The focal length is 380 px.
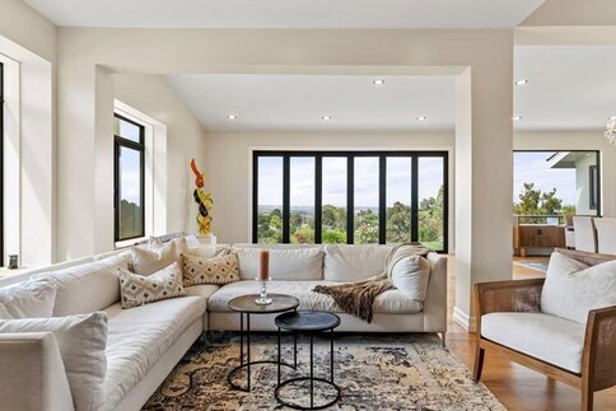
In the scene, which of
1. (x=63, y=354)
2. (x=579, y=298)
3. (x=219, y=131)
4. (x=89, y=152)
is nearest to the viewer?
(x=63, y=354)

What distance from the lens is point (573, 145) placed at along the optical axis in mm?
8100

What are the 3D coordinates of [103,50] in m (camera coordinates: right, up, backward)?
(-1.85, 1.40, -3.45)

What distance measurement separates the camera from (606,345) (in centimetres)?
194

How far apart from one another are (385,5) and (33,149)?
10.5 feet

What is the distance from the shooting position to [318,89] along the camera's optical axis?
17.8ft

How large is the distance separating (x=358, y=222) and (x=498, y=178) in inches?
182

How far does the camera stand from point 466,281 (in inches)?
140

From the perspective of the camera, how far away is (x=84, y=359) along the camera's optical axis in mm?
1358

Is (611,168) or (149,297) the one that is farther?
(611,168)

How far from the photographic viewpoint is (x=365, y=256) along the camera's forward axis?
3.73 metres

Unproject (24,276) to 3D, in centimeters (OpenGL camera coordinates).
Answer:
(-199, -50, -263)

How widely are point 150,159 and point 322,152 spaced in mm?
3726

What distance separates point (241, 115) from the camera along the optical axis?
670 cm

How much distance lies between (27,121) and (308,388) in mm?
3177

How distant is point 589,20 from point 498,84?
0.95 m

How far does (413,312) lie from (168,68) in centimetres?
314

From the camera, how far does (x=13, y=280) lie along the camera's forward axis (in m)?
2.53

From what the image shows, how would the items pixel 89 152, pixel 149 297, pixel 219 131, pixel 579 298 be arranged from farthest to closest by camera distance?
1. pixel 219 131
2. pixel 89 152
3. pixel 149 297
4. pixel 579 298

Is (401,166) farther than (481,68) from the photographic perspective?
Yes

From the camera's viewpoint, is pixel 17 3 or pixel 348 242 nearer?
pixel 17 3

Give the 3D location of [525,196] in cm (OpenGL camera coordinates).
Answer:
(515, 20, -899)

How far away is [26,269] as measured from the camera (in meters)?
3.15
